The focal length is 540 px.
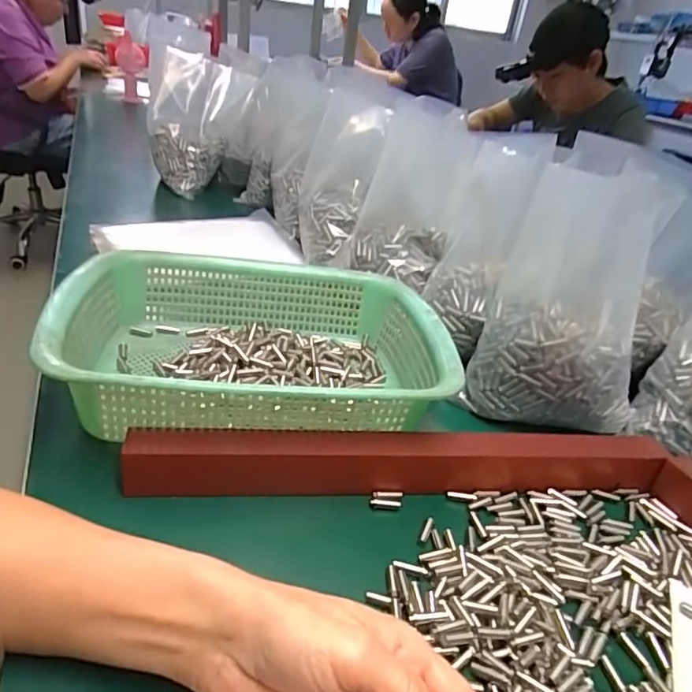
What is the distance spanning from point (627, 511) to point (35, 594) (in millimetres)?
386

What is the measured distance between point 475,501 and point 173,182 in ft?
2.525

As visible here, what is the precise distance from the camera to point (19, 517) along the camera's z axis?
26.1 centimetres

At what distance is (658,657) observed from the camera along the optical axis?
30.1 centimetres

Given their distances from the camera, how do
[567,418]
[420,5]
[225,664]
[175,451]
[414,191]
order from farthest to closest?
[420,5] > [414,191] > [567,418] > [175,451] > [225,664]

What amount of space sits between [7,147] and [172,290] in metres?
1.864

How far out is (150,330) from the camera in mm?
502

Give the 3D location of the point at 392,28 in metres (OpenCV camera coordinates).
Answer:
(0.199, -1.368, 2.310)

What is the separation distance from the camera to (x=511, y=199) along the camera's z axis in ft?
1.729

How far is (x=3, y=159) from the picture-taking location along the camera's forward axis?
2048 mm

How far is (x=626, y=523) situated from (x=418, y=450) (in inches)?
6.41

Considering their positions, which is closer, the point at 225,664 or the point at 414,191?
the point at 225,664

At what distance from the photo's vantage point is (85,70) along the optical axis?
196.5cm

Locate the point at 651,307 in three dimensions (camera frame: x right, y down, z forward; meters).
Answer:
(0.293, -0.037, 0.514)

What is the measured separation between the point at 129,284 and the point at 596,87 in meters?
1.290

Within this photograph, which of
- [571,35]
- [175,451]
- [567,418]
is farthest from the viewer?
[571,35]

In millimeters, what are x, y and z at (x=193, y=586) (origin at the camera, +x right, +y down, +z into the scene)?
(-66, 104, 231)

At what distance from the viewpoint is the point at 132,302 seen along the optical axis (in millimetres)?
498

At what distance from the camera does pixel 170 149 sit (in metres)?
0.904

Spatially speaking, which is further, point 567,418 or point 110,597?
point 567,418

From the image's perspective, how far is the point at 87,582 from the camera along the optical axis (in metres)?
0.239

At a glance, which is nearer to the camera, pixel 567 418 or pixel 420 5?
pixel 567 418

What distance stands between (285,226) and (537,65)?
0.930 meters
